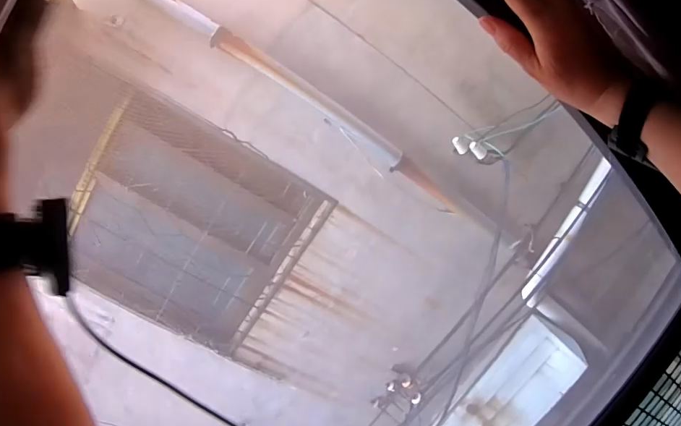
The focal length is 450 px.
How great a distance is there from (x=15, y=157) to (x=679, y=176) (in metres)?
2.436

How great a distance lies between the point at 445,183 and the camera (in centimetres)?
202.3

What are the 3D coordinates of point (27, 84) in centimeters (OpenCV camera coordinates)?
(-22.9, -9.8, 25.9)

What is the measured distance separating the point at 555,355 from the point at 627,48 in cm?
244.7

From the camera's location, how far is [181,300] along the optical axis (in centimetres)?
194.5

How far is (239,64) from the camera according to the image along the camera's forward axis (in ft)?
5.421

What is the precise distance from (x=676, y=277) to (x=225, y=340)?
6.325ft

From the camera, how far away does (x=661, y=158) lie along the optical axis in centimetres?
28.4

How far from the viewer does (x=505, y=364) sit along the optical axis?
8.004 ft

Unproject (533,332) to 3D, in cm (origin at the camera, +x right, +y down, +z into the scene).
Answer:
(114.4, 68.9, 238.6)

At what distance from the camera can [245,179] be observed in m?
1.883

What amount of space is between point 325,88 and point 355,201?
533 millimetres

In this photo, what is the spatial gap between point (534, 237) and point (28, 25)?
2258 mm

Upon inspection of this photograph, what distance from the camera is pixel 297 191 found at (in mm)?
1929

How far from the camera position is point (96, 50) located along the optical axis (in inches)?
60.07

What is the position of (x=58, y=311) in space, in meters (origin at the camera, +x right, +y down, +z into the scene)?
(-1.221, 0.416, 1.616)

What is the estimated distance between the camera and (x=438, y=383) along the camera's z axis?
2.160m

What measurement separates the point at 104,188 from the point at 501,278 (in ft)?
6.261
